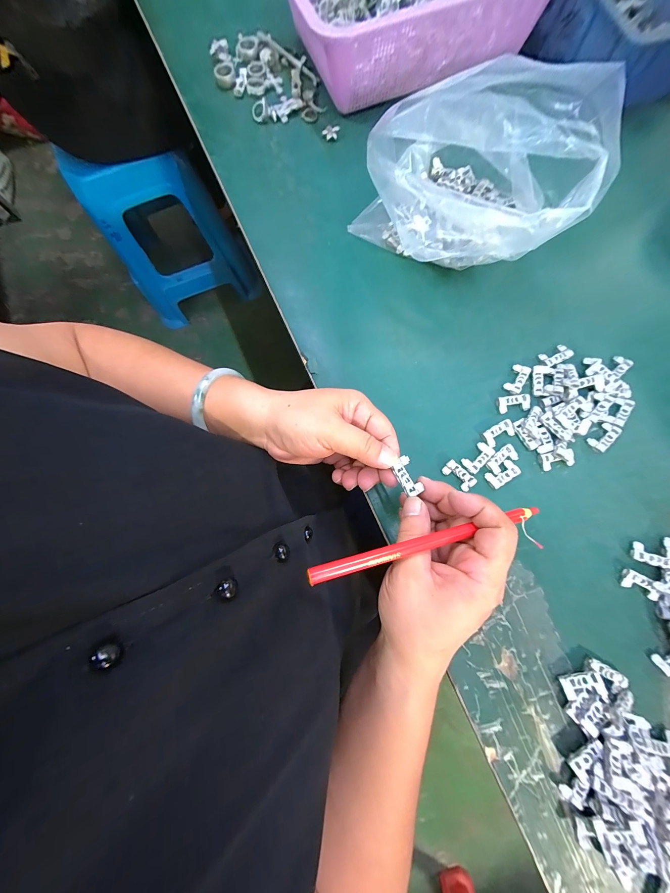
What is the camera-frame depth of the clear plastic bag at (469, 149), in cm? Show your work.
Opposite edges: (365, 161), (621, 161)
Actual size parallel to the image plane ≈ 23.7 cm
Size in pixels = 621 - 365 = 256 px
Focal length ≈ 290 px
Distance from the camera = focal length · actual size / size in pixels = 290 · 23.7 / 256 = 26.8 cm
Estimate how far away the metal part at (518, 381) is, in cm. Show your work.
Opposite edges: (524, 365), (510, 393)
Actual size parallel to the image plane ≈ 3.1 cm
Size in pixels = √((524 - 510)² + (393 - 365)²) = 31 px
Distance from the camera = focal length · actual size / size in pixels = 290 · 3.1 / 31 = 29.0 cm
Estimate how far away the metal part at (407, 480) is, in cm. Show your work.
Opposite edges: (397, 458), (417, 496)
Actual size parallel to the image plane ≈ 3.2 cm
Size in pixels = √((417 - 397)² + (496 - 458)²) = 43 px
Distance from the camera = focal length · actual size / size in pixels = 290 · 3.2 / 43 = 21.6 cm
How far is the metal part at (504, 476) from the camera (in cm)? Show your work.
Opposite edges: (487, 482), (514, 463)
Actual size parallel to the image plane ≈ 3.1 cm
Size in pixels = √((514 - 487)² + (482 - 463)²) = 33 px
Distance from the camera = focal length · actual size / size in pixels = 290 · 3.1 / 33 = 27.2 cm
